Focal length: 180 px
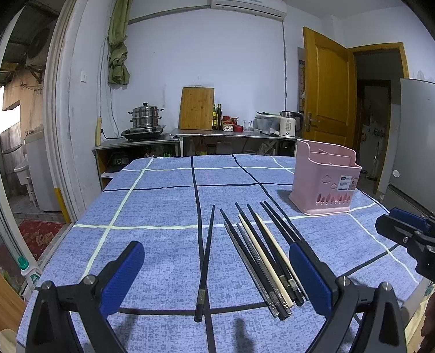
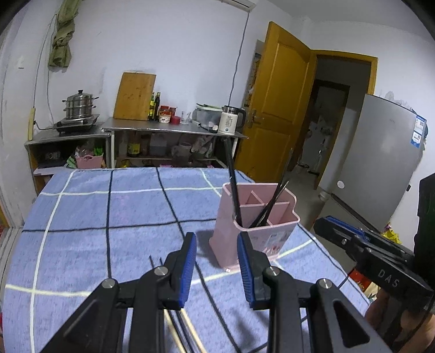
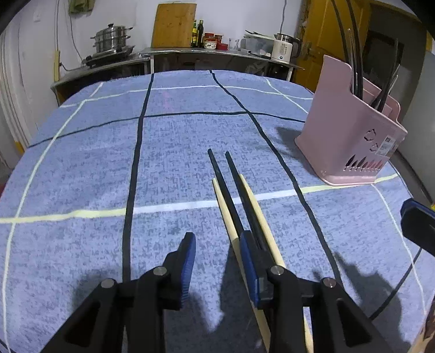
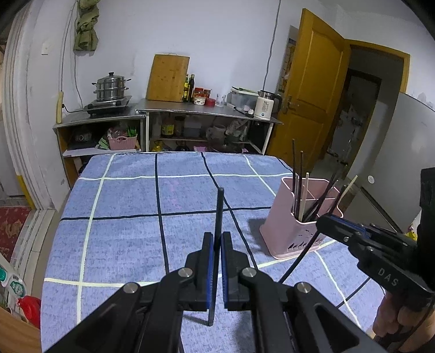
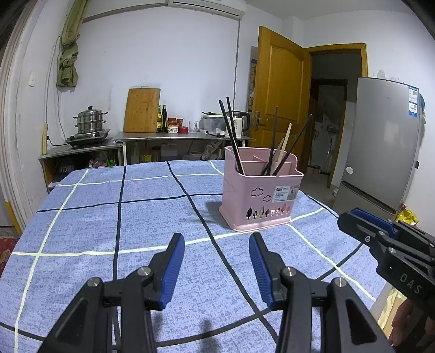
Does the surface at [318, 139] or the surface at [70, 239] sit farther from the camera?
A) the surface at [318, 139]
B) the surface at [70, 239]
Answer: A) the surface at [318, 139]
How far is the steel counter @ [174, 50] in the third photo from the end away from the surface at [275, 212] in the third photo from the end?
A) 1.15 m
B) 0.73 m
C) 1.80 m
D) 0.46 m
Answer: A) 1.15 m
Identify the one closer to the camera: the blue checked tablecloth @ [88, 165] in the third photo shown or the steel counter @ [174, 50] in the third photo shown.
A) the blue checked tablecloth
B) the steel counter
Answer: A) the blue checked tablecloth
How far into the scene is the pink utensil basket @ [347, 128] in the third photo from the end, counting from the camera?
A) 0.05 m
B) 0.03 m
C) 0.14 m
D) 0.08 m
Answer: C) 0.14 m
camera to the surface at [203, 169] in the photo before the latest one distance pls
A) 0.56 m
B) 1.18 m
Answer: A) 0.56 m
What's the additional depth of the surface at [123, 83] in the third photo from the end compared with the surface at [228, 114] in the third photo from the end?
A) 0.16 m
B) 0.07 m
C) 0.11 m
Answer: C) 0.11 m
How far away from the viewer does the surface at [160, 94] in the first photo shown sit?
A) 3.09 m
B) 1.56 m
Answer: B) 1.56 m
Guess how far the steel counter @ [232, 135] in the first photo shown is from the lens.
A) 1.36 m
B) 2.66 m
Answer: A) 1.36 m
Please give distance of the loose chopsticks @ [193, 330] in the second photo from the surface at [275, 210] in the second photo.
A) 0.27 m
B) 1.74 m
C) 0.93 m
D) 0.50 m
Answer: A) 0.27 m
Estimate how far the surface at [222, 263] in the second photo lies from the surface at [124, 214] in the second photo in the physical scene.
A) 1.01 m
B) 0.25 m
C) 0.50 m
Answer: B) 0.25 m
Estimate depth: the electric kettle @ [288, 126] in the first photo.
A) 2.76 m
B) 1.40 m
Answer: B) 1.40 m
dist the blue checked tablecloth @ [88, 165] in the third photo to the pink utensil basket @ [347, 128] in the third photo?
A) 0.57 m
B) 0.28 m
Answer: B) 0.28 m
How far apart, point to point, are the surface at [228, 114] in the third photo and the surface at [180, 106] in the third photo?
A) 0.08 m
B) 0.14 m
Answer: A) 0.08 m
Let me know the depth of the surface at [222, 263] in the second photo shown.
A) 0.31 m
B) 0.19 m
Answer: A) 0.31 m
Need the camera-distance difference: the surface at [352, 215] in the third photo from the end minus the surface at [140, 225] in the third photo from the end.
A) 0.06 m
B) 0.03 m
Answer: B) 0.03 m
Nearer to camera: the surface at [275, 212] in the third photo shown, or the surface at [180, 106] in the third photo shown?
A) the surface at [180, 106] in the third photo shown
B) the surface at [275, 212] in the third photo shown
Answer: B) the surface at [275, 212] in the third photo shown
